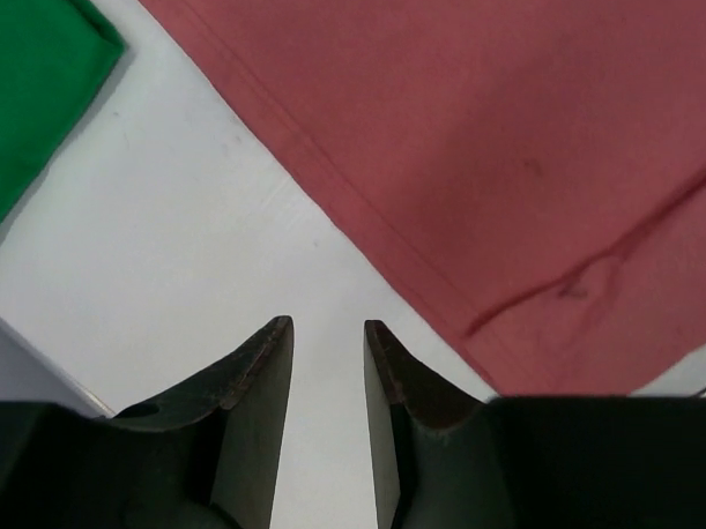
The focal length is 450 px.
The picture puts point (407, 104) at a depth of 26.0 cm.
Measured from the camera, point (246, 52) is 26.6 cm away.
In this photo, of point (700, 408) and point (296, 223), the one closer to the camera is point (700, 408).
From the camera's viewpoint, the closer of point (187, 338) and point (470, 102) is point (470, 102).
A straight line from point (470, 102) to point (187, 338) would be 24.8 cm long.
